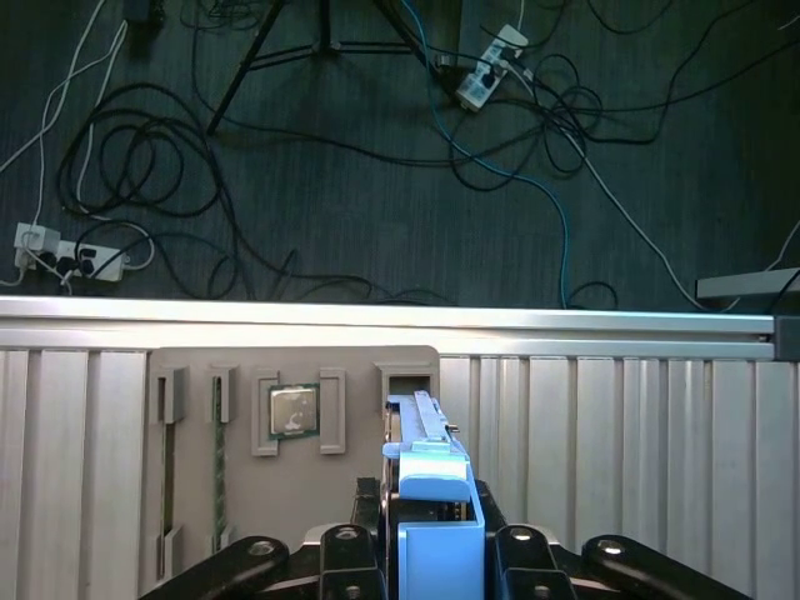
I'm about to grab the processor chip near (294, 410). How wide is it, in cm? 3.4 cm.
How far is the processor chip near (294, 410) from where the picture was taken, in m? 0.350 m.
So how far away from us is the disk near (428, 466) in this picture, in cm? 13.5 cm.
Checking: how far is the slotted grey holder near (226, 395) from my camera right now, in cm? 33.5 cm.
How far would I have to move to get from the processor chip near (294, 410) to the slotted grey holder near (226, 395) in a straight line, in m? 0.047 m.
